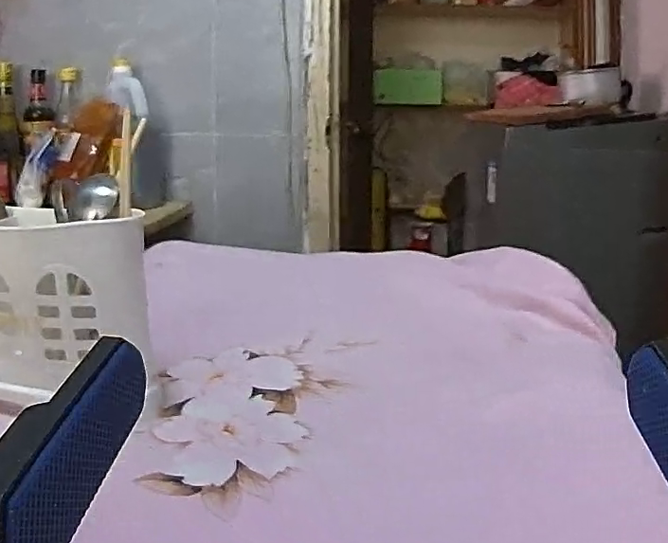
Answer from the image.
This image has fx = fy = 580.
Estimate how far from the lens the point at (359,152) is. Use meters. ~1.756 m
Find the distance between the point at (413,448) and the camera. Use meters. ~0.321 m
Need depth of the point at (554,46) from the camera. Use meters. ~2.035 m
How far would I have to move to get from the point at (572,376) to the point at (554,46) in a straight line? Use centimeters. ~202.7 cm
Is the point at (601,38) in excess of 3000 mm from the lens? no
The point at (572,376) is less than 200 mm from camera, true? no
